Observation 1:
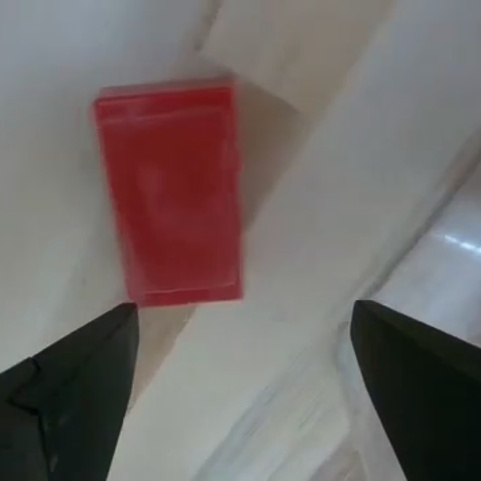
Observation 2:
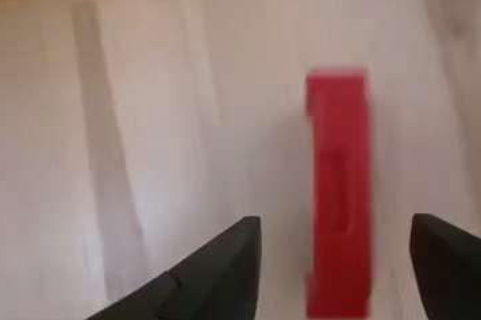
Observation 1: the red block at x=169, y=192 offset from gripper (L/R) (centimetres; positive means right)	-2.2
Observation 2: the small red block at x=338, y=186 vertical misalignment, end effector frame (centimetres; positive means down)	-0.9
